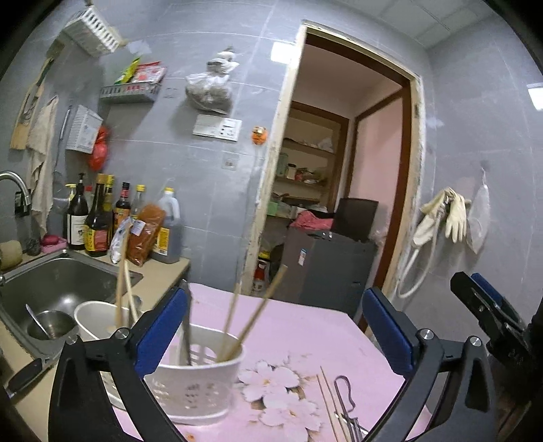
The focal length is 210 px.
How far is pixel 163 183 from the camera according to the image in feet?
2.267

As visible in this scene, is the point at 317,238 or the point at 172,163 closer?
the point at 172,163

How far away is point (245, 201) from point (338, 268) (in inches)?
30.97

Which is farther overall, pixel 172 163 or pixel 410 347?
pixel 172 163

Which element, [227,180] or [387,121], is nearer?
[227,180]

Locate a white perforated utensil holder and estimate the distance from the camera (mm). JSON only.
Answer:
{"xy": [200, 384], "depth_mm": 153}

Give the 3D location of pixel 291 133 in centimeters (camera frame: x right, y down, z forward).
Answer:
(19.9, -100.5, 202.1)

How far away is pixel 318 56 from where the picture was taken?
1.311 m

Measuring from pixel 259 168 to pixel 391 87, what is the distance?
1464mm

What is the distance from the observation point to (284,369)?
307 mm

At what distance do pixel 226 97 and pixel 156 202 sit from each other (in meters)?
0.461

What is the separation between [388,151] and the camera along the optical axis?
1.283 metres

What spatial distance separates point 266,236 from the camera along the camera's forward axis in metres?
2.113

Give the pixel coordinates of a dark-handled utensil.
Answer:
[185, 326]

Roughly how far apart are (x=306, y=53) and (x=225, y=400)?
6.888 ft

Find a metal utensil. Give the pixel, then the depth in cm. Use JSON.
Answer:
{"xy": [344, 398], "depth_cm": 24.3}

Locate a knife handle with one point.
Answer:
(23,377)

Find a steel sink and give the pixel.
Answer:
(51, 289)

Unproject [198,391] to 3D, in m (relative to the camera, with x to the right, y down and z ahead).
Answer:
(-0.076, 0.165, 0.154)

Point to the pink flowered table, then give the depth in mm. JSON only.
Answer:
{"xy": [305, 326], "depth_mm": 466}

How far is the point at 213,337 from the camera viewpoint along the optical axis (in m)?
0.209

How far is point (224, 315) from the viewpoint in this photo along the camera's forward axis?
439mm

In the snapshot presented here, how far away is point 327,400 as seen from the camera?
24.0 cm
